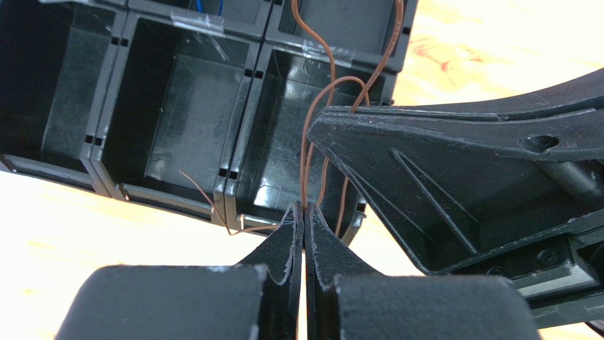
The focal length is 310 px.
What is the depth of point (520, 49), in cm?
33.9
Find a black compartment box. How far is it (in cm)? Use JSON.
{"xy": [59, 40], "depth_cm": 33.0}
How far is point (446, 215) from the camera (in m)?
0.115
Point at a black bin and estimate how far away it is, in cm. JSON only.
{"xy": [181, 80], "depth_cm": 34.2}
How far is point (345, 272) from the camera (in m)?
0.073
